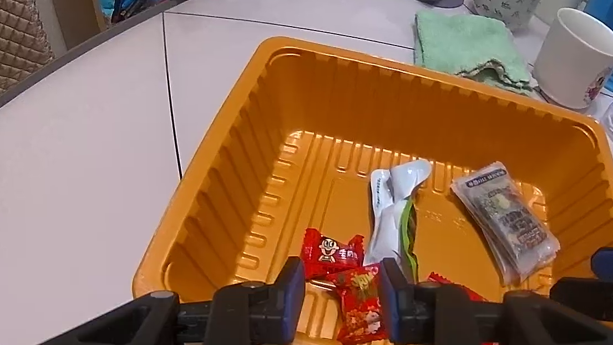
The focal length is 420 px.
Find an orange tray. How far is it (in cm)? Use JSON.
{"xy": [285, 161], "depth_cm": 30.5}
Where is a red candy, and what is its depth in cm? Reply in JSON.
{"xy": [325, 256], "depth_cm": 24.4}
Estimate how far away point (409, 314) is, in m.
0.10
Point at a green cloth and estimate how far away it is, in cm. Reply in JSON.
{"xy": [466, 45], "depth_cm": 39.8}
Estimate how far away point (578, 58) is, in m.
0.35
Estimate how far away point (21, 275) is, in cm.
21.4
